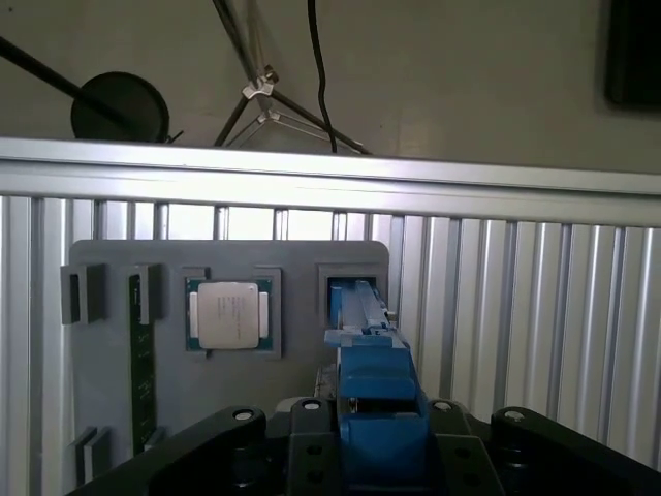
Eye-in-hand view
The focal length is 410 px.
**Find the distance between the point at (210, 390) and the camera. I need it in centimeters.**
roughly 26.4 cm

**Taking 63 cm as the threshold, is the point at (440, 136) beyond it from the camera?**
yes

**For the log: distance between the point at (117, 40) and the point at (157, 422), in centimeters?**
roughly 111.6 cm

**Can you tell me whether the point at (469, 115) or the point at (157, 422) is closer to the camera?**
the point at (157, 422)

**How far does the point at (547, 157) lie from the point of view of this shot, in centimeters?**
roughly 113.4 cm

